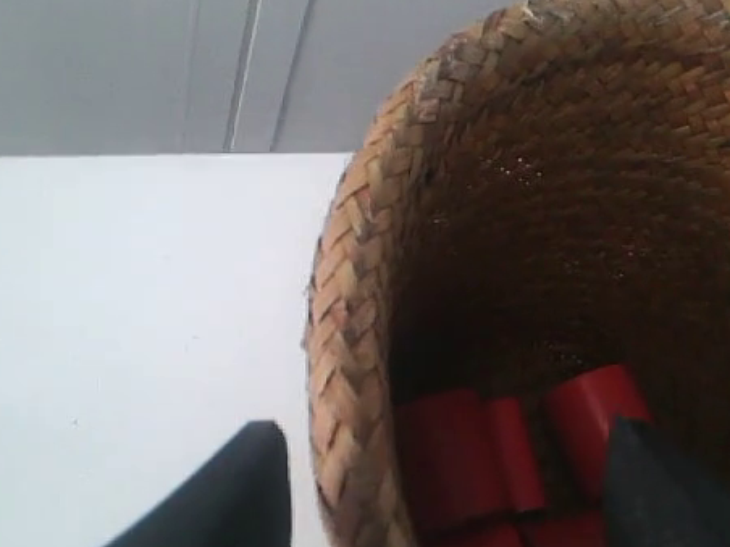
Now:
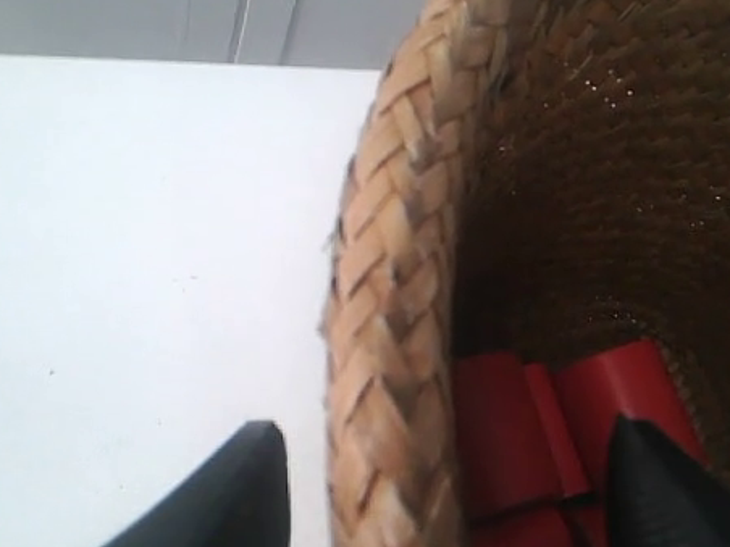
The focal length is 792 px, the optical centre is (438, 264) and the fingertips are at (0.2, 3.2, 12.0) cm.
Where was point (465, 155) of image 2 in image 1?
[396, 230]
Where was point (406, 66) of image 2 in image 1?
[353, 176]
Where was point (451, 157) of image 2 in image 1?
[385, 232]
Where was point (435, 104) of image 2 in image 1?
[372, 199]
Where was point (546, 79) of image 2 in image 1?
[465, 170]
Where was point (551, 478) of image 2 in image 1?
[506, 497]
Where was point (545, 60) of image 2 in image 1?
[460, 158]
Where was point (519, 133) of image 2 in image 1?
[449, 208]
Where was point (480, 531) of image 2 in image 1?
[443, 545]
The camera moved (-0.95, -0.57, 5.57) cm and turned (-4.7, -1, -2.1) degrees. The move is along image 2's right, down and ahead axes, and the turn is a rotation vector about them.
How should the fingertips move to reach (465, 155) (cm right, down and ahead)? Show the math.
In image 1: (396, 230)
Lens distortion: small
Corrected for the turn = (396, 230) rotated by (4.7, 1, 2.1) degrees = (412, 163)
Shift in x = 412 − 465 = -53 px
Pixels from centre = 412 − 438 = -26 px
Depth = (focal length × move right − pixels from centre × move ahead) / shift = (792 × (-0.95) − (-26) × 5.57) / (-53) = (-752.4 − (-144.82)) / (-53) = -607.58 / (-53) = 11.5 cm
Right of the camera = (x − centre x) × depth / focal length = (465 − 438) × 11.5 / 792 = 0.4 cm
Down from the camera = (y − centre y) × depth / focal length = (155 − 264) × 11.5 / 792 = -1.6 cm
Offset = (right, down, depth) − fingertips = (0.4, -1.6, 11.5) − (0.2, 3.2, 12.0) = (0.2, -4.8, -0.5) cm
Would the fingertips close on that exact spot? no
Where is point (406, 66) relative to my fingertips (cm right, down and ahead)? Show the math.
In image 1: (353, 176)
Lens distortion: small
Corrected for the turn = (353, 176) rotated by (4.7, 1, 2.1) degrees = (370, 107)
Shift in y = 107 − 66 = 41 px
Pixels from centre = 107 − 264 = -157 px
Depth = (focal length × move down − pixels from centre × move ahead) / shift = (792 × (-0.57) − (-157) × 5.57) / 41 = (-451.44 − (-874.49)) / 41 = 423.05 / 41 = 10.3 cm
Right of the camera = (x − centre x) × depth / focal length = (406 − 438) × 10.3 / 792 = -0.4 cm
Down from the camera = (y − centre y) × depth / focal length = (66 − 264) × 10.3 / 792 = -2.6 cm
Offset = (right, down, depth) − fingertips = (-0.4, -2.6, 10.3) − (0.2, 3.2, 12.0) = (-0.6, -5.8, -1.7) cm
Would the fingertips close on that exact spot? no
